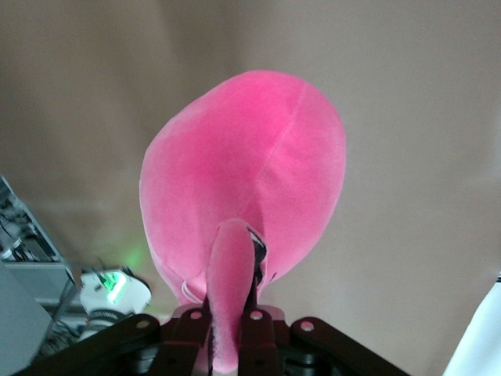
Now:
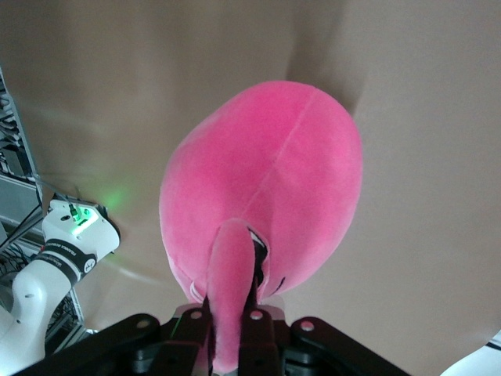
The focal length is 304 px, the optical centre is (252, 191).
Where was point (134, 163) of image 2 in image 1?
[141, 223]
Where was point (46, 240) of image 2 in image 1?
[88, 312]
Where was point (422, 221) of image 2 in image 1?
[398, 194]
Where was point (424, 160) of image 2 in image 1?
[378, 146]
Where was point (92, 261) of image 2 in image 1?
hidden
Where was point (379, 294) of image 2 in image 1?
[389, 267]
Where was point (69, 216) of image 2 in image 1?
[101, 285]
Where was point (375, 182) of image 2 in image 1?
[345, 175]
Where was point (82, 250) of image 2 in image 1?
[121, 311]
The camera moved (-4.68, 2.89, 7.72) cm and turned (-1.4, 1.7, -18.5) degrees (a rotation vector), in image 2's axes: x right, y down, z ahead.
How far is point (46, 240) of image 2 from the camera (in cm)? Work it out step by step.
Match in image 1: (88, 312)
Lens distortion: small
Without the rotation = (88, 312) rotated by (1.4, -1.7, 18.5) degrees = (48, 246)
Parallax in y = 246 - 240 = 6 px, too small to triangulate
Estimated depth ≈ 81.5 cm
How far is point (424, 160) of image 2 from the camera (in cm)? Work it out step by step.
Match in image 1: (378, 146)
Lens distortion: small
Without the rotation = (378, 146) rotated by (1.4, -1.7, 18.5) degrees = (377, 180)
Parallax in x = 377 - 424 = -47 px
Pixels from centre = 377 - 252 = 125 px
Depth = (focal length × move right - pixels from centre × move ahead) / parallax = (304 × (-4.68) - 125 × 7.72) / (-47) = (-1422.72 - 965) / (-47) = -2387.72 / (-47) = 50.8 cm
